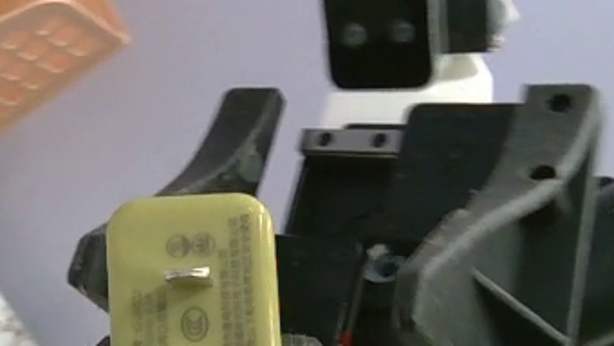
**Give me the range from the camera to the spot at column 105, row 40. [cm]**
51.9

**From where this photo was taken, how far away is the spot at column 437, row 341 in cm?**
15.7

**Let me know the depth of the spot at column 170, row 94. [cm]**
71.9

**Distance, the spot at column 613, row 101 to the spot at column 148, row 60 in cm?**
40.2

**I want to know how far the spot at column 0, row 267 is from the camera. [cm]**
77.0

